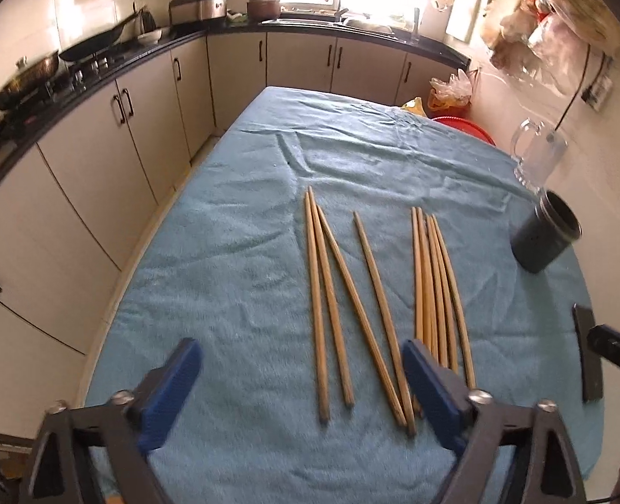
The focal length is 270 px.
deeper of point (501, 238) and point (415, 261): point (501, 238)
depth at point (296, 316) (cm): 22.7
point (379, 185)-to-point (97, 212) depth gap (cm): 39.0
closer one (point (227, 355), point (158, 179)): point (227, 355)
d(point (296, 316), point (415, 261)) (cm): 14.3
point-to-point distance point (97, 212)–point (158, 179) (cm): 43.8
